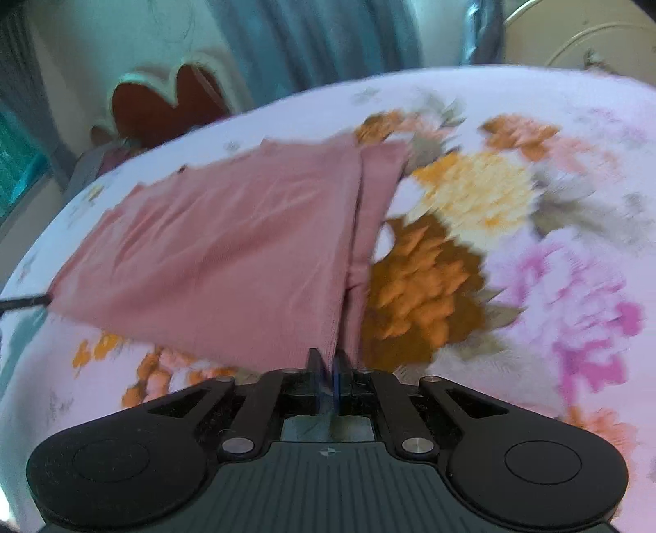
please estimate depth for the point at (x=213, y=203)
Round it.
32 cm
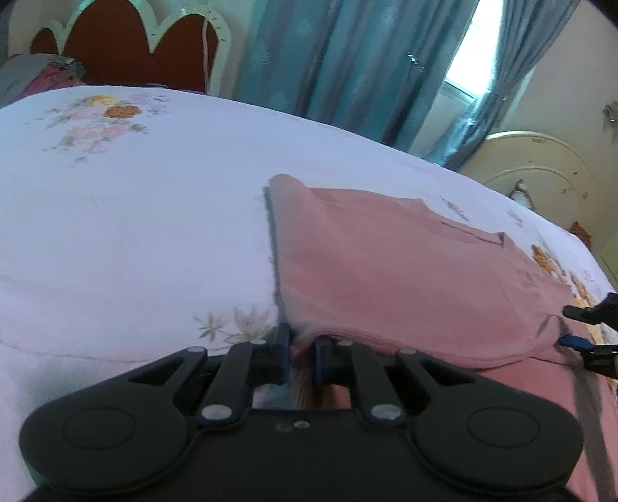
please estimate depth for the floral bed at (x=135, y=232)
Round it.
17 cm
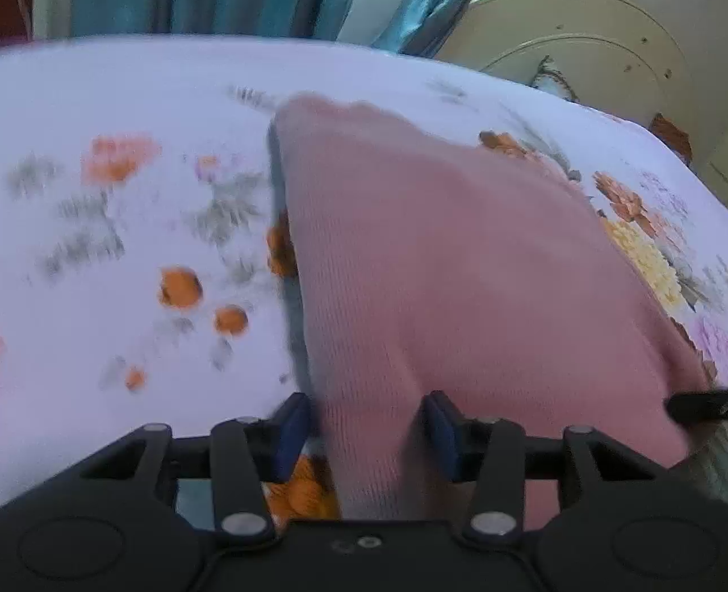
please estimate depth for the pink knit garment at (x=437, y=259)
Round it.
21 cm
